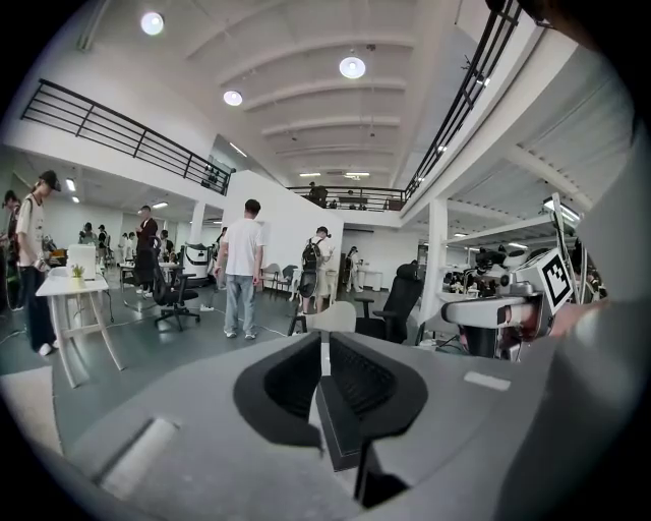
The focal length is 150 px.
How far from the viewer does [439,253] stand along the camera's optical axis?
231.5cm

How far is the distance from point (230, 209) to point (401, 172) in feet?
21.814

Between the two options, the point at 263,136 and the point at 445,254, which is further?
the point at 263,136

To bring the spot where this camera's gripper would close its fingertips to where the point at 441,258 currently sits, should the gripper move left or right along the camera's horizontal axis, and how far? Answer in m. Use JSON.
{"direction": "right", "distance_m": 2.040}

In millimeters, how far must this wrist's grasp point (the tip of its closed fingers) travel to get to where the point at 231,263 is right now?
1942

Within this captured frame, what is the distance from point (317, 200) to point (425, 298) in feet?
15.659

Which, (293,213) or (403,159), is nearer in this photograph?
(293,213)

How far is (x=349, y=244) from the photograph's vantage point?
19.030 ft

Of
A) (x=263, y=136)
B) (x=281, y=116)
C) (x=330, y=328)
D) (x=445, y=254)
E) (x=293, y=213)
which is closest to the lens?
(x=330, y=328)

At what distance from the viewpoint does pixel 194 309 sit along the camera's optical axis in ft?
6.897

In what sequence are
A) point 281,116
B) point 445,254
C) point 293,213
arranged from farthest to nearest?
point 281,116 > point 293,213 > point 445,254

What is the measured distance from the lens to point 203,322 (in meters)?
1.833

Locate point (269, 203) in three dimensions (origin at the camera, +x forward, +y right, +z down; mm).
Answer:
(4127, -1584, -1555)

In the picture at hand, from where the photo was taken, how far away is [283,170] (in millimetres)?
7728

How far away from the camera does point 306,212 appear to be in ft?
12.899

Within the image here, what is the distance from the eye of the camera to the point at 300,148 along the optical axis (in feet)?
20.707

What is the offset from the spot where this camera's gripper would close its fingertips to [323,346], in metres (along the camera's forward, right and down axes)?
(0.536, -0.010, 0.356)

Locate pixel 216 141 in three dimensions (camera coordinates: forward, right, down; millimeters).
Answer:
(4504, -4317, -4610)

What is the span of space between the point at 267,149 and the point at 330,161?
3149 mm

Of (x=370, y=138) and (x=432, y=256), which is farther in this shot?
(x=370, y=138)

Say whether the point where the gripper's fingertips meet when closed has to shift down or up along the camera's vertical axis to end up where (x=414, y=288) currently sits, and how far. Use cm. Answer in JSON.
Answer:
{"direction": "down", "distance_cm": 25.4}

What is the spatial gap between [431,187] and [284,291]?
4.158 m

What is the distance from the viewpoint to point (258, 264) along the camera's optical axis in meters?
1.746

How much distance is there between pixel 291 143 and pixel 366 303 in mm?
7475

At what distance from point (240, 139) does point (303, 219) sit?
4479 mm

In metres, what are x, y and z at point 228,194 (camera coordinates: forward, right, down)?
(4.455, -3.211, -2.091)

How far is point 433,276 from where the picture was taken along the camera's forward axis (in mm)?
2339
